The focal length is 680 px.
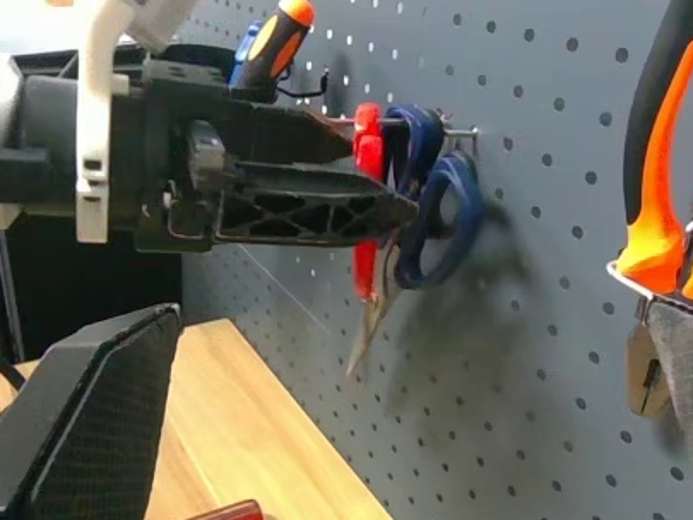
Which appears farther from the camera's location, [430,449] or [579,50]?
[430,449]

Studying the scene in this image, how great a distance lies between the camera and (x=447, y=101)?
1.112 feet

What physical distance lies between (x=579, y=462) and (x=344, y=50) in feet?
0.892

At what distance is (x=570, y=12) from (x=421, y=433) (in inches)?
11.00

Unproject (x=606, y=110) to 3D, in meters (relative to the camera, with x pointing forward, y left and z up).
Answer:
(0.262, -0.102, 0.059)

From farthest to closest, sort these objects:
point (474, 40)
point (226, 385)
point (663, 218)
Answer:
point (226, 385) → point (474, 40) → point (663, 218)

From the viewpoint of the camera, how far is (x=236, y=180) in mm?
239

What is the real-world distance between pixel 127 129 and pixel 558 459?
0.247 metres

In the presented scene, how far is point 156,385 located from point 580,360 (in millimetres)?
242

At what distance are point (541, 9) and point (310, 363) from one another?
14.52 inches

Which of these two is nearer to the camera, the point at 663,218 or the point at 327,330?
the point at 663,218

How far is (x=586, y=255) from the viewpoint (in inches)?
11.17

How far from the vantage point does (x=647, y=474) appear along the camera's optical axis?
0.281 m

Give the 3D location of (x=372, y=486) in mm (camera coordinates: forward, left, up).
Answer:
(510, -20, -173)

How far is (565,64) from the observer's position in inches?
10.81

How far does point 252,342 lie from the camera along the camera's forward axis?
26.25 inches

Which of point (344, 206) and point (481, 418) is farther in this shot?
point (481, 418)

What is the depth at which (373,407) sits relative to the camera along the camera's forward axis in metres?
0.495

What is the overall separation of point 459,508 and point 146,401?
37.0 centimetres

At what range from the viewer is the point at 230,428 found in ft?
1.737

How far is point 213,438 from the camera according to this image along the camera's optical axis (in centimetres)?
51.9

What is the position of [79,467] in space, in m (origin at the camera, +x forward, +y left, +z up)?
(0.071, 0.028, -0.022)

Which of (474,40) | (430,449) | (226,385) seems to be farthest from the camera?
(226,385)
